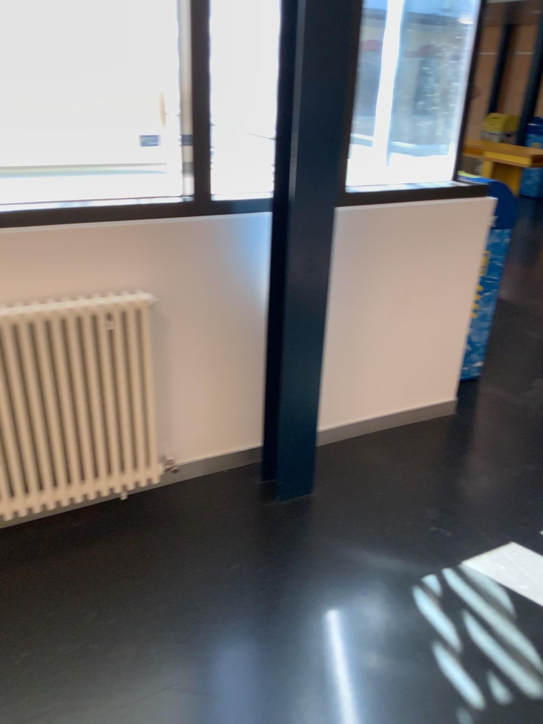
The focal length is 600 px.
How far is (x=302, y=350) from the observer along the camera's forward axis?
2121 mm

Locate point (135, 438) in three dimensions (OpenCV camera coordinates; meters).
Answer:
(-0.49, 0.31, 2.19)

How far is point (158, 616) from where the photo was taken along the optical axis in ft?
6.00

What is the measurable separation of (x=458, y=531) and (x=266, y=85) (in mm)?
1686

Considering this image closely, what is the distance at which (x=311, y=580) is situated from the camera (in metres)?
1.98

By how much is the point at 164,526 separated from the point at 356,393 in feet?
3.50

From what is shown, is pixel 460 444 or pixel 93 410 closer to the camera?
pixel 93 410

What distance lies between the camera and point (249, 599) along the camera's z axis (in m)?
1.90

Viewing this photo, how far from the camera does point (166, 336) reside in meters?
2.19

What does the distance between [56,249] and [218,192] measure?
0.57m

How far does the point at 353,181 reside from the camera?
2352mm

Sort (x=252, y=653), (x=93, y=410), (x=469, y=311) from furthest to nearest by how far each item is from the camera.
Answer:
(x=469, y=311), (x=93, y=410), (x=252, y=653)

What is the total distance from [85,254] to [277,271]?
0.62 meters

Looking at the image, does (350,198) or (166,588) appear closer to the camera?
(166,588)

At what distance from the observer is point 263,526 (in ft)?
7.25

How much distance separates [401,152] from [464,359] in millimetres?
1365

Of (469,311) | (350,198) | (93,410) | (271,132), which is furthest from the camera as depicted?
(469,311)

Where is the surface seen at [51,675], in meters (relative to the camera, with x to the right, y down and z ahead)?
(-0.60, 0.88, 1.63)

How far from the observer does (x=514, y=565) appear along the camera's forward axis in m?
2.09

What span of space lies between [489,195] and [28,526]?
2470mm

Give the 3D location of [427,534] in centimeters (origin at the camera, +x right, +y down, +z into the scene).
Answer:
(57, 66, 220)

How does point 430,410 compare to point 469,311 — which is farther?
point 469,311

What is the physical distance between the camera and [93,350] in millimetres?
1996
